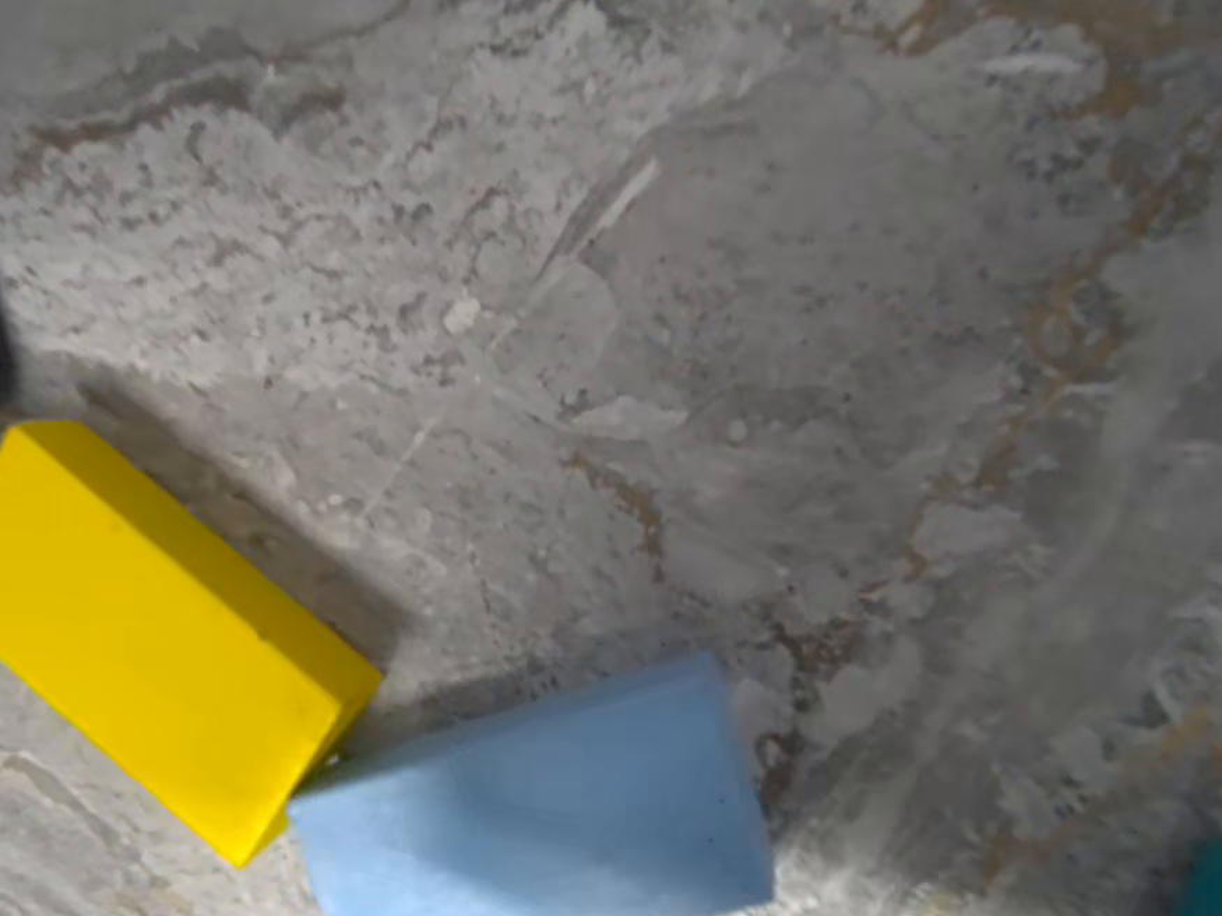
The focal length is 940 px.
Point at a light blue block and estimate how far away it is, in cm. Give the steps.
Position in the image: (557, 827)
Edges: (315, 888), (747, 774)
Size in pixels = sqrt((747 - 315)^2 + (888 - 774)^2) = 447 px
Actual size: about 6.0 cm
Depth = focal length * actual size / size in pixels = 940 * 6.0 / 447 = 12.6 cm
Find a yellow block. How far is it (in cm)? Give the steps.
Position in the image: (111, 599)
Edges: (68, 719), (223, 540)
Size in pixels = sqrt((223 - 68)^2 + (719 - 540)^2) = 237 px
Actual size: about 3.2 cm
Depth = focal length * actual size / size in pixels = 940 * 3.2 / 237 = 12.7 cm
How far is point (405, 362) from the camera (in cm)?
12.9
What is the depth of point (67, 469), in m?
0.128
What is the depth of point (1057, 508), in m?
0.114
